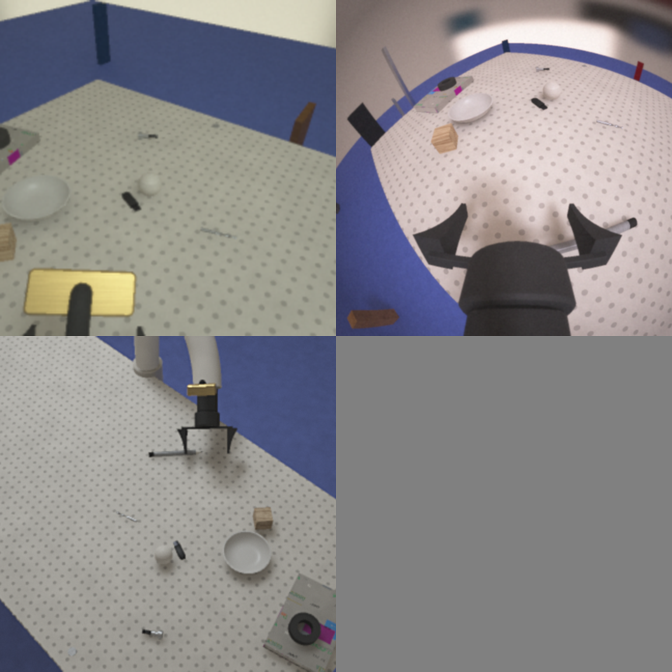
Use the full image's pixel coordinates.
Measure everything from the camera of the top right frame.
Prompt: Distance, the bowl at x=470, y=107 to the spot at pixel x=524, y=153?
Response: Roughly 20.4 cm

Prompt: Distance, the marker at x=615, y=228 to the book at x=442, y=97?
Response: Roughly 49.9 cm

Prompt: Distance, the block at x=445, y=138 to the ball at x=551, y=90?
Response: Roughly 24.0 cm

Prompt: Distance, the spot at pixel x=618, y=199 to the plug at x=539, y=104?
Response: Roughly 24.7 cm

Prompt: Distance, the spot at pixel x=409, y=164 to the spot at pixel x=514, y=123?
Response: Roughly 24.6 cm

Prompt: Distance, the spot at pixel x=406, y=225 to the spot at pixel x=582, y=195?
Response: Roughly 28.6 cm

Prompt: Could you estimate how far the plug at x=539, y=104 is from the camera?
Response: Roughly 31.8 cm

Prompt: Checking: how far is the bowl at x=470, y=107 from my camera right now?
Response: Roughly 36.9 cm

